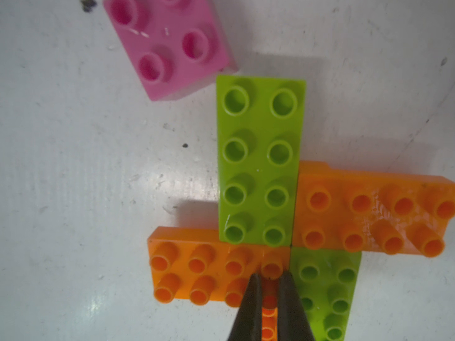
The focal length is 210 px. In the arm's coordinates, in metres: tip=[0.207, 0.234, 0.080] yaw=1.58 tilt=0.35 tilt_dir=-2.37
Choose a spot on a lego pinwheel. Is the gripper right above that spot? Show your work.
Lego pinwheel: at (260, 162)
Going straight down, the gripper lands at: (259, 279)
Offset right in the image ≈ -0.001 m
Offset up in the image ≈ 0.051 m
Image right, in the arm's axes = (cos(yaw), sin(yaw)) = (cos(1.58), sin(1.58)) = (-0.009, 1.000)
Image up, in the arm's axes = (-sin(yaw), cos(yaw)) = (-1.000, -0.009)
Move = offset right * image right + offset up * image up = -0.001 * (-0.009, 1.000) + 0.051 * (-1.000, -0.009) = (-0.051, -0.001) m
Target = tip + move = (0.207, 0.234) + (-0.051, -0.001) = (0.156, 0.233) m
Distance to move = sqrt((-0.051)^2 + (-0.001)^2) = 0.051 m
Lined up (within 0.02 m)? 0.051 >= 0.02, so no
